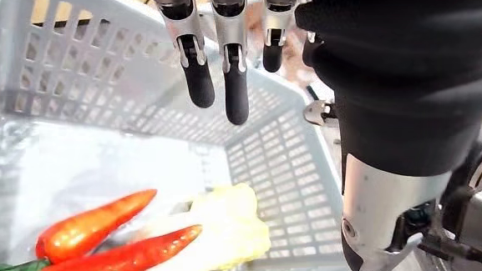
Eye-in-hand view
Prompt: Could you tell me how far apart the grey plastic basket located at (94, 122) and the carrot located at (78, 243) really are? I need it in centimetres. Answer in JSON.
Response: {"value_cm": 15.0}

Prompt: Ignore everything else; how wide is the carrot located at (78, 243)? I need it in centimetres. Answer in JSON.
Response: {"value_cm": 3.2}

Prompt: depth of the grey plastic basket located at (94, 122)
I need it in centimetres. Answer in JSON.
Response: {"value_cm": 31.8}

